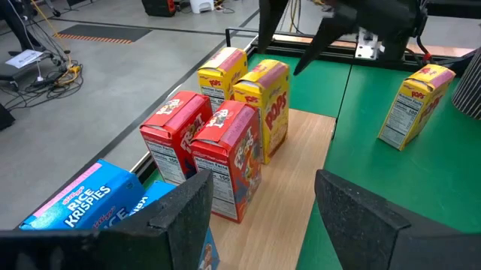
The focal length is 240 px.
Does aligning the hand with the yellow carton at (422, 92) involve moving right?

Yes.

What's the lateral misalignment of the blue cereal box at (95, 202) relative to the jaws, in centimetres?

11.8 cm left.

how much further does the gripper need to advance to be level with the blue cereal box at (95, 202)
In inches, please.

2.1 in.

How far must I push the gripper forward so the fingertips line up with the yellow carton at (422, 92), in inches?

9.7 in.

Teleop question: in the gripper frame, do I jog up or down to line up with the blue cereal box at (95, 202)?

Down.

